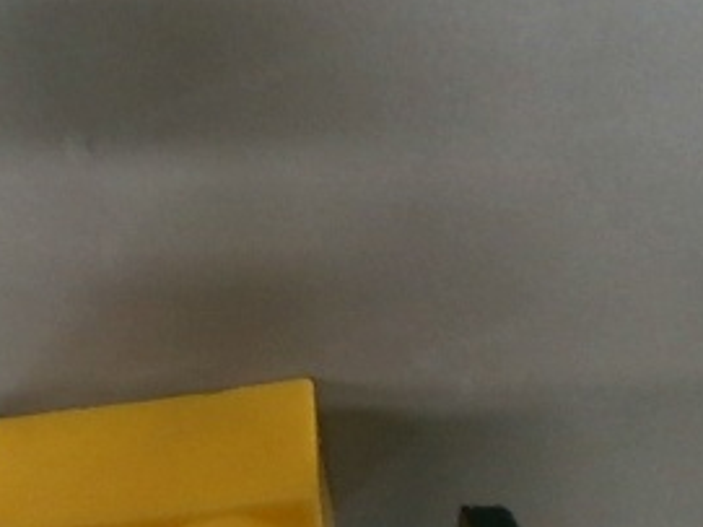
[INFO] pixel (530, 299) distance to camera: 187 mm
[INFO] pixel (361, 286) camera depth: 184 mm
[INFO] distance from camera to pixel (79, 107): 167 mm
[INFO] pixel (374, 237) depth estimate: 181 mm
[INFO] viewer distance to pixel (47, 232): 175 mm
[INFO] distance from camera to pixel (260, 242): 179 mm
